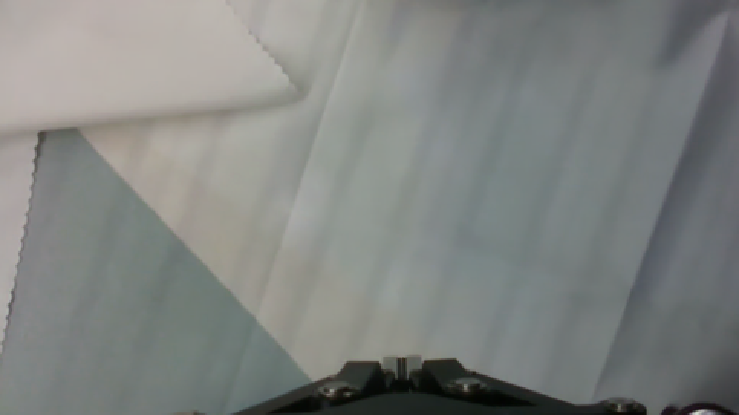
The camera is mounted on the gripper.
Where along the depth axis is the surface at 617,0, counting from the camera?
The surface at 617,0 is at a depth of 0.395 meters.
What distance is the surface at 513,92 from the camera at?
The estimated depth of the surface at 513,92 from the camera is 0.405 meters.
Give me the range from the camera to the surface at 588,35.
The surface at 588,35 is at a depth of 0.400 meters.
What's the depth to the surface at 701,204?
The picture puts the surface at 701,204 at a depth of 0.407 meters.
